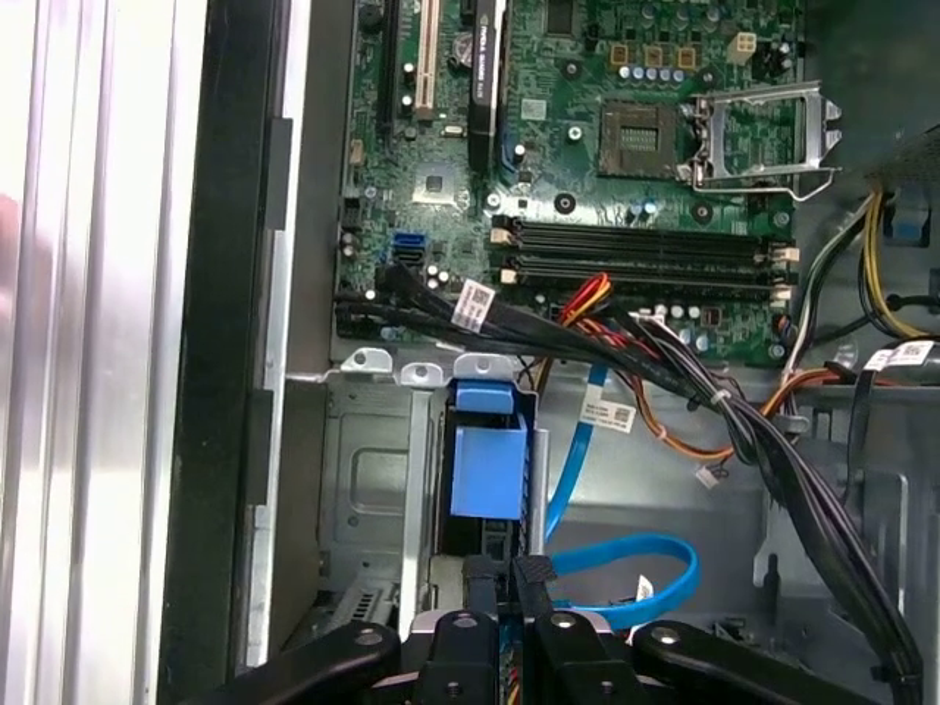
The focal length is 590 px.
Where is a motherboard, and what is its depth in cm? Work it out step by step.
Pixel: (533, 150)
Edge pixels: (347, 147), (789, 184)
Size in pixels = sqrt((789 - 347)^2 + (184 - 147)^2) = 444 px
Real size: about 23.5 cm
Distance = focal length * real size / size in pixels = 590 * 23.5 / 444 = 31.2 cm
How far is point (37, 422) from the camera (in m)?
0.331
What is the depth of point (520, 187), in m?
0.316
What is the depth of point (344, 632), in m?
0.108
